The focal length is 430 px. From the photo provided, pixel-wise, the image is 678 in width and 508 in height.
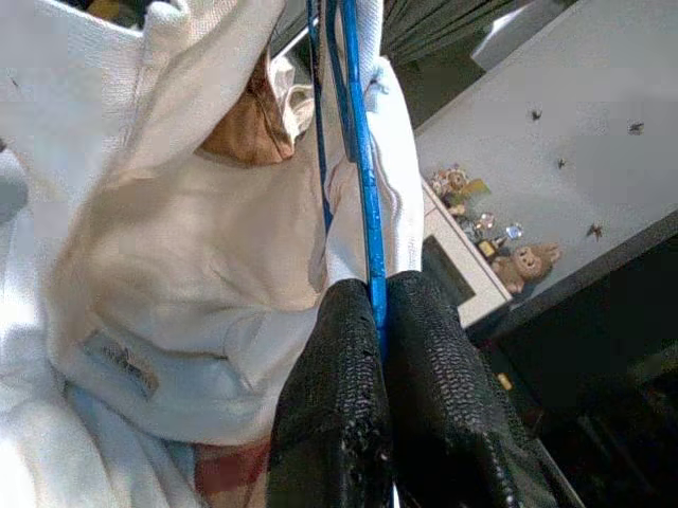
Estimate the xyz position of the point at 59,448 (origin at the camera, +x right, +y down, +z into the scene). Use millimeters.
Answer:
(-119, 86, 180)

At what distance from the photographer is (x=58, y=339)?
0.215 metres

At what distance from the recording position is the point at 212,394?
262mm

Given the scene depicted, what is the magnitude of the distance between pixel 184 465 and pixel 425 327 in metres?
0.227

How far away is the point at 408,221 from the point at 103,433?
0.195 metres

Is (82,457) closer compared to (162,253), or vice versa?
(82,457)

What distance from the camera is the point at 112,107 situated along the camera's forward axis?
0.136m

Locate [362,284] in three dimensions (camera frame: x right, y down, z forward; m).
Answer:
(0.005, 0.008, 0.090)

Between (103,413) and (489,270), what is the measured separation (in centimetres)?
115.7

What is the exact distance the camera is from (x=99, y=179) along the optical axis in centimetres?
15.7

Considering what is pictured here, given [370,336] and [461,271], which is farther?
[461,271]

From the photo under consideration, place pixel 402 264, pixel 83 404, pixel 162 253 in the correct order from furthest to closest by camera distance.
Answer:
1. pixel 162 253
2. pixel 83 404
3. pixel 402 264

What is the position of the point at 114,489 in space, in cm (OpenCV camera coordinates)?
(-10.2, 11.0, 19.2)

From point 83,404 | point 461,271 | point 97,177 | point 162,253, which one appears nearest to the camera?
point 97,177

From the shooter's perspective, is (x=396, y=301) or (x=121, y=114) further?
(x=121, y=114)

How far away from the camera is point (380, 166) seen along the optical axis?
0.118m

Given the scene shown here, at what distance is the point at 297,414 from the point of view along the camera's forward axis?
62 millimetres

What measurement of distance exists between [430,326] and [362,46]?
0.092 m

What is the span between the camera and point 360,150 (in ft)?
0.372

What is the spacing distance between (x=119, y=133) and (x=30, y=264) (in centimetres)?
13.9

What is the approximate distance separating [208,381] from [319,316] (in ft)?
0.704

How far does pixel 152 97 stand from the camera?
0.459 feet

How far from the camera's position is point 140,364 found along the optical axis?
0.252m
